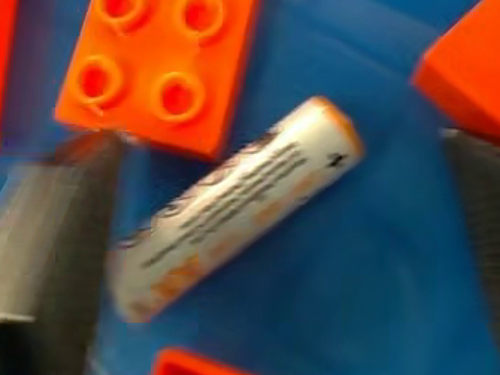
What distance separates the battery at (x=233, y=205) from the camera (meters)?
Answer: about 0.099m
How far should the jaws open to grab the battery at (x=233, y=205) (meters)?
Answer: about 0.014m
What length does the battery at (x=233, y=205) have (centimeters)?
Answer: about 5.1cm
